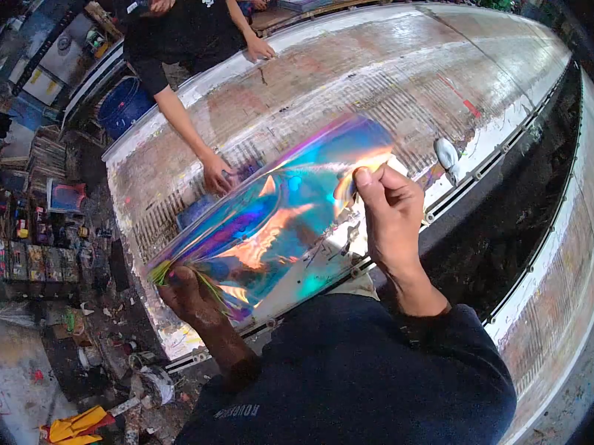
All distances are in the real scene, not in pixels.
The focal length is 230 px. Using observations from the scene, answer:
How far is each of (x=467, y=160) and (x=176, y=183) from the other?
3.812 feet

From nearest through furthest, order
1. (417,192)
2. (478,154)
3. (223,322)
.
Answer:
(417,192), (223,322), (478,154)

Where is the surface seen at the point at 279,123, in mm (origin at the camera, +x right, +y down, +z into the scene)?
(-62, -381, 818)

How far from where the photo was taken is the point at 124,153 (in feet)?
3.003

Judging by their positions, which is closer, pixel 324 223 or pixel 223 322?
pixel 324 223

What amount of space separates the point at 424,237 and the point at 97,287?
284.0 cm

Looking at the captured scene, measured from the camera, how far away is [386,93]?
783mm

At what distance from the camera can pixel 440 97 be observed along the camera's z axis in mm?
748

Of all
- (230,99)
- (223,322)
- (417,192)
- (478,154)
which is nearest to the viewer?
(417,192)

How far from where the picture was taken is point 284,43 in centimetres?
89.4

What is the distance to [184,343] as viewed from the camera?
0.693 meters

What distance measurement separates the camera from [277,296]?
69.7cm

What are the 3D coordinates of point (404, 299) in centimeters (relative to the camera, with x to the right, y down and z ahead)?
(14.8, 10.4, 27.6)

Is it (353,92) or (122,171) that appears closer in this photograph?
(353,92)

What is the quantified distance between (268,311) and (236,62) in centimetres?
113.9

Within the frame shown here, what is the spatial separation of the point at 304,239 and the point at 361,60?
1.008 meters

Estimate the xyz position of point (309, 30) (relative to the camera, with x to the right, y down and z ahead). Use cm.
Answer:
(8.2, -102.3, 89.6)

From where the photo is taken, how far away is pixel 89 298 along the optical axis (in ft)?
4.810

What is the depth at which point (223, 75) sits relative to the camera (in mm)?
913

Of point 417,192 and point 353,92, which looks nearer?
point 417,192

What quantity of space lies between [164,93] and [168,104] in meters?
0.046

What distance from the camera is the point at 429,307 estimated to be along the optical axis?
0.274 m

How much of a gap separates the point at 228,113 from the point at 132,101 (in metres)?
0.876
